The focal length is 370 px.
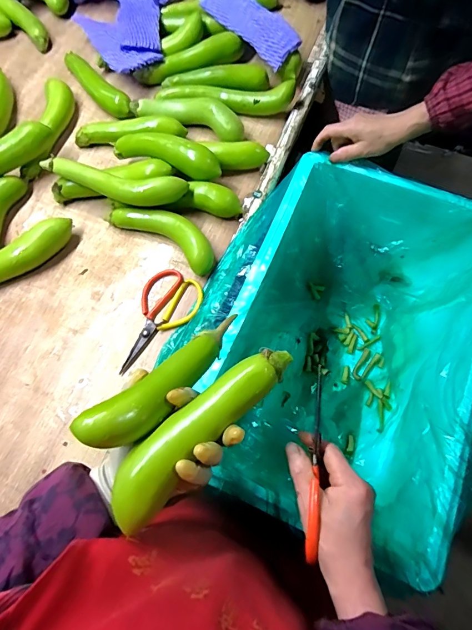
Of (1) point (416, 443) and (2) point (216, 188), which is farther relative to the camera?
(2) point (216, 188)

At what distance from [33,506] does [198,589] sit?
176mm

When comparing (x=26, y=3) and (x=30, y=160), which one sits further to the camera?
(x=26, y=3)

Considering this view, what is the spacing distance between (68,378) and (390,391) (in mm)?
551

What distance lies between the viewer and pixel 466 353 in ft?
1.657

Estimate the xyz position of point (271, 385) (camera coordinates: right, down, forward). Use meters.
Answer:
(0.033, 0.065, 0.334)

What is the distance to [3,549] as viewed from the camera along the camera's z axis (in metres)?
0.328

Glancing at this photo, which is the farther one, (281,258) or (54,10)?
(54,10)

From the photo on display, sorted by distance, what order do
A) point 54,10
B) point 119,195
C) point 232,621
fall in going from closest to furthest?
point 232,621
point 119,195
point 54,10

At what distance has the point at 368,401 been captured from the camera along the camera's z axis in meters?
0.675

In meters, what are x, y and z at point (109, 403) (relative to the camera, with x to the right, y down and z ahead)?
(-0.110, 0.077, 0.317)

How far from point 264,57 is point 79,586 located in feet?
2.648

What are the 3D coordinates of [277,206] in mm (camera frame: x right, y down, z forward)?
(66, -174, 587)

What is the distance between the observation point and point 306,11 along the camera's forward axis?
79.5cm

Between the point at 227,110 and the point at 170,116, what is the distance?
10.4cm

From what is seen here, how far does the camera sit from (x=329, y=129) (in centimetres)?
57.2

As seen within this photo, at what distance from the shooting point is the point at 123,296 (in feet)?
1.950

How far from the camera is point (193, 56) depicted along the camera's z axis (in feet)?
2.306

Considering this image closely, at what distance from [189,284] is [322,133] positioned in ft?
1.054

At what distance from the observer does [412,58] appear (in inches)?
23.58

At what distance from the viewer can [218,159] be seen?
24.32 inches

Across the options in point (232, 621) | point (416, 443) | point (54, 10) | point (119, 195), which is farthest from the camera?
point (54, 10)

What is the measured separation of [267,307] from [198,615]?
429mm
